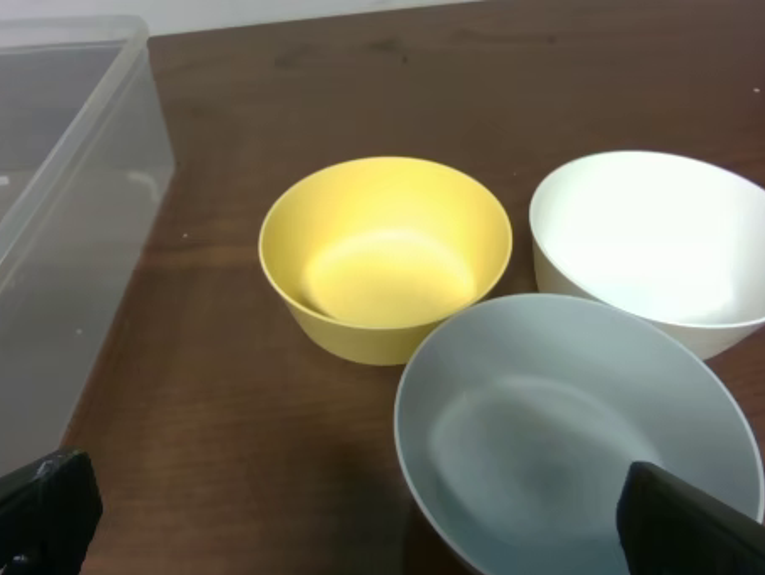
Out of the container seen at column 386, row 235 and the pale round cup seen at column 668, row 241, the TCP is closer to the container.
